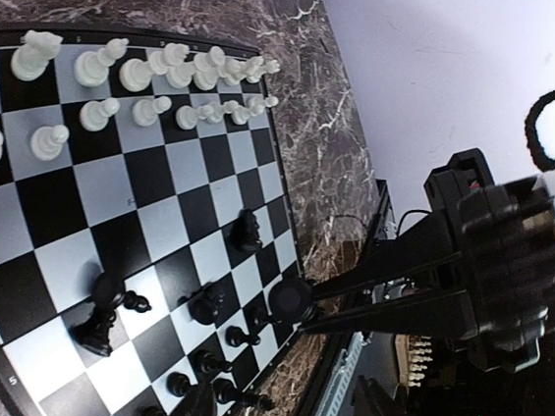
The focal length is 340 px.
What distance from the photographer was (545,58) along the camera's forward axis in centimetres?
44.3

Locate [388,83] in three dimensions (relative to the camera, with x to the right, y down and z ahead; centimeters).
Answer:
(21.9, -24.6, 61.4)

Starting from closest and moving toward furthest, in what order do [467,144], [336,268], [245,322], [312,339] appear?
[245,322], [312,339], [336,268], [467,144]

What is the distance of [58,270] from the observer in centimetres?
13.2

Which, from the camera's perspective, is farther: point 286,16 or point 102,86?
point 286,16

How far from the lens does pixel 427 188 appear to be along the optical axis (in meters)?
0.147

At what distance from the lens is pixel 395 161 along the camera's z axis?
2.296 feet

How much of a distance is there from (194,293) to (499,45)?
2.104ft

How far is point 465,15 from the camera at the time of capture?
1.571 feet

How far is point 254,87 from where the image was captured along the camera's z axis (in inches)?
11.21

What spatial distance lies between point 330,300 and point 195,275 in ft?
0.872

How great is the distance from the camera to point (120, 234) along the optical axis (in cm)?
16.5

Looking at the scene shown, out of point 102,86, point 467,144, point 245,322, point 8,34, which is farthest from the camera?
point 467,144

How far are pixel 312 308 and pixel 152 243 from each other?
9.9 cm

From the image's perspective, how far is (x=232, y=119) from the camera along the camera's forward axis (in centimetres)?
25.4

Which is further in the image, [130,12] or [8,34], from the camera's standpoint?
[130,12]

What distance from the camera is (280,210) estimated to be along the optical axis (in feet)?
1.007

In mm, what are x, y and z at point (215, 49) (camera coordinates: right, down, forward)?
(-36, -93, 182)

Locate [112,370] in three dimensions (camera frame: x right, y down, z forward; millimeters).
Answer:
(-87, 85, 149)

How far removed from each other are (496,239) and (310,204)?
342 millimetres

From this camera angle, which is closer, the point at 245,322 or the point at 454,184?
the point at 454,184

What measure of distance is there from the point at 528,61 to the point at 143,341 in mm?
706

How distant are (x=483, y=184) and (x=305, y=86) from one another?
327 millimetres
